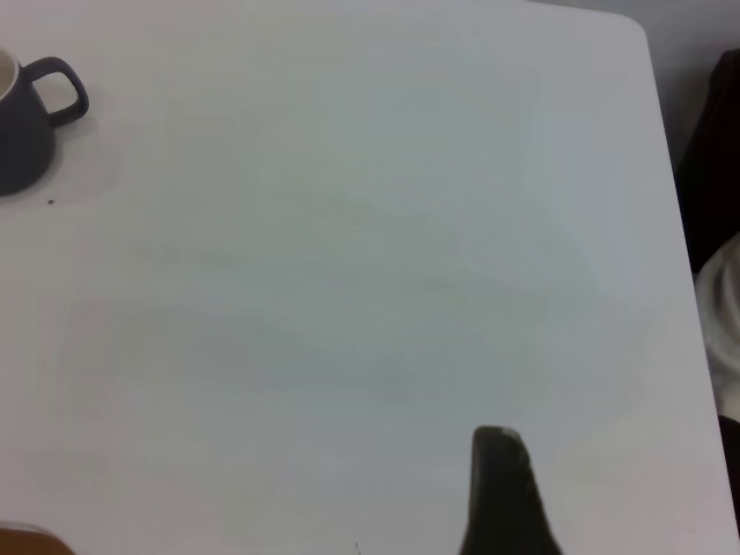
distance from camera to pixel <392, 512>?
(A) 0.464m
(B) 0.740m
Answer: A
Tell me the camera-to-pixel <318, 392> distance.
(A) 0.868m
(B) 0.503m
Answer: B
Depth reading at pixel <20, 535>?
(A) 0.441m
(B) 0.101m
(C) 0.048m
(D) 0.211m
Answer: A
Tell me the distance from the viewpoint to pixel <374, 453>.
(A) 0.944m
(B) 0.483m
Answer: B
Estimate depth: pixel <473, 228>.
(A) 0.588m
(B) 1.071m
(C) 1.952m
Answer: A
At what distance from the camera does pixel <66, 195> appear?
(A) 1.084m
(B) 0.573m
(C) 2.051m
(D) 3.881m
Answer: B
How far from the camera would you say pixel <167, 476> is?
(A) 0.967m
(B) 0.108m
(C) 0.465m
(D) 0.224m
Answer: C
